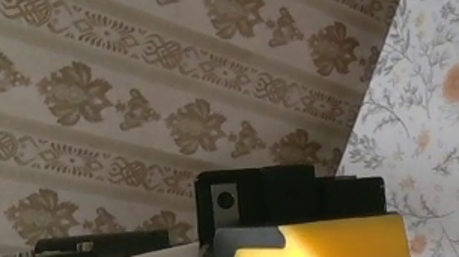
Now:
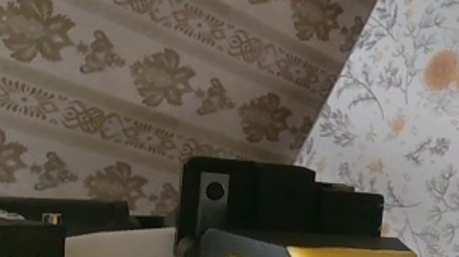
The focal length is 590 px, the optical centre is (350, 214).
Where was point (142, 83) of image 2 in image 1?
[177, 133]
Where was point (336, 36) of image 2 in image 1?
[355, 68]
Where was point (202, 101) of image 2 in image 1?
[235, 144]
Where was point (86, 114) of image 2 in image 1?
[129, 169]
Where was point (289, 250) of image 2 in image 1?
moved
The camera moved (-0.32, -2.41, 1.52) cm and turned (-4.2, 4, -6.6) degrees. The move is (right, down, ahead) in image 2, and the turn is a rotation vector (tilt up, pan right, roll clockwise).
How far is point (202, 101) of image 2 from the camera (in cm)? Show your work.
In image 1: (235, 144)
Lens distortion: small
With the camera's turn undone = (235, 144) rotated by (4.2, -4, 6.6) degrees = (202, 83)
Parallax in y = 83 − 101 = -18 px
Pixels from centre = 83 − 214 = -131 px
Depth = (focal length × move down − pixels from centre × move ahead) ÷ parallax = (590 × (-2.41) − (-131) × 1.52) ÷ (-18) = (-1421.9 − (-199.12)) ÷ (-18) = -1222.78 ÷ (-18) = 67.9 cm
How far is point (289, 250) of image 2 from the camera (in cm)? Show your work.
In image 1: it moved, so can't triangulate
Depth by eye ≈ 13.8 cm
